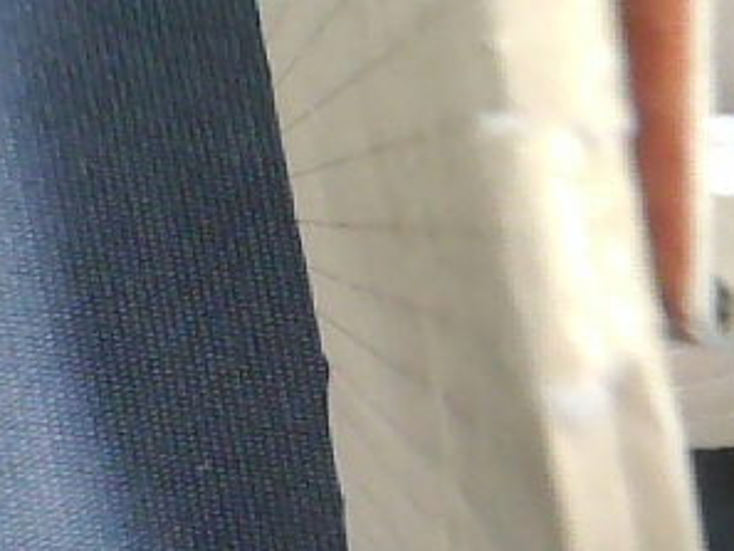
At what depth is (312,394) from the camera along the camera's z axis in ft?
0.87

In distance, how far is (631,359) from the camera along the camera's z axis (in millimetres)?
67

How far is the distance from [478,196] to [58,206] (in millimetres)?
195

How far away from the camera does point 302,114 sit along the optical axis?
6.81 inches

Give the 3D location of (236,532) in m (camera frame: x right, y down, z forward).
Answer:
(-0.028, 0.055, 0.267)

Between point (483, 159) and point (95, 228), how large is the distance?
7.72 inches

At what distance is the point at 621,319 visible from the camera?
0.222ft

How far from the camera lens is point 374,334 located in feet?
0.43

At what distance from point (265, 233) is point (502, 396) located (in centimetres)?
18.6

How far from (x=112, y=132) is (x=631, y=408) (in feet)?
0.66

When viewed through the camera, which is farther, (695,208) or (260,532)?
(260,532)

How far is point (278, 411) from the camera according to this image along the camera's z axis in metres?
0.27

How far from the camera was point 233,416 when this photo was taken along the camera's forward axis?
0.870 feet

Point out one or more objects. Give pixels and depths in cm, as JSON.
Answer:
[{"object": "cardboard box wall", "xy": [453, 139], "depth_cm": 7.7}]

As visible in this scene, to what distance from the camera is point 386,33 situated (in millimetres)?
90

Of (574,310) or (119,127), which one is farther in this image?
(119,127)

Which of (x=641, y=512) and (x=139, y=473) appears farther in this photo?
(x=139, y=473)

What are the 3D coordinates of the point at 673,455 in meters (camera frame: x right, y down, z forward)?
(0.016, 0.009, 0.067)
